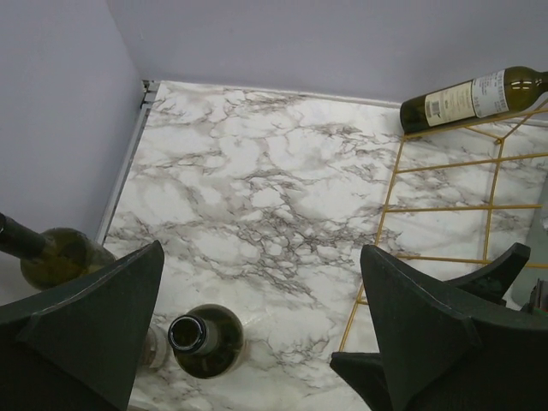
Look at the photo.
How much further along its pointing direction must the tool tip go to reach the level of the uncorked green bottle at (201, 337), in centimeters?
0.5 centimeters

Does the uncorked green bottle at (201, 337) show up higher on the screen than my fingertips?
nope

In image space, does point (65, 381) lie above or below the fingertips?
below

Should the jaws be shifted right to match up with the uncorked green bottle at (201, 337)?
nope

